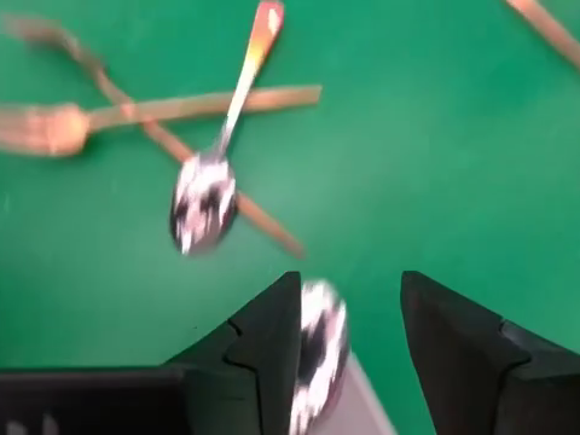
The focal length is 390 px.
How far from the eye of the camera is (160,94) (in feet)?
0.814

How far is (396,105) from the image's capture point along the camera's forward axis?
25.8 cm

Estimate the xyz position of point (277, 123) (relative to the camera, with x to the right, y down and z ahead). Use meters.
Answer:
(-0.007, -0.059, 0.249)

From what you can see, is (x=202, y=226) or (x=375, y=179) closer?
(x=202, y=226)

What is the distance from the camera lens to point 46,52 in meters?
0.249

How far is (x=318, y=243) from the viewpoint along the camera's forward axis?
0.764 ft

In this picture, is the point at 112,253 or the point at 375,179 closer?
the point at 112,253

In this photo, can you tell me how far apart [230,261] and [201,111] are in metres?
0.095

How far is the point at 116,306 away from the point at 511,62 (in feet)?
1.006

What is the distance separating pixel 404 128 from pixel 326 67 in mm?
66

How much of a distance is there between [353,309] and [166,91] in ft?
0.577

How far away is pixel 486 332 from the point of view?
2.65 inches

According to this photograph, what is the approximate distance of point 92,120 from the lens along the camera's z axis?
24.1 cm

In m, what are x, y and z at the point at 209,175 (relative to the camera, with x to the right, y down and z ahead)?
(-0.046, -0.024, 0.233)

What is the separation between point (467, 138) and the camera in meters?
0.256

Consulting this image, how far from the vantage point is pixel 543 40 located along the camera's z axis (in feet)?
0.919

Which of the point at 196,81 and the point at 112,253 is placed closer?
the point at 112,253
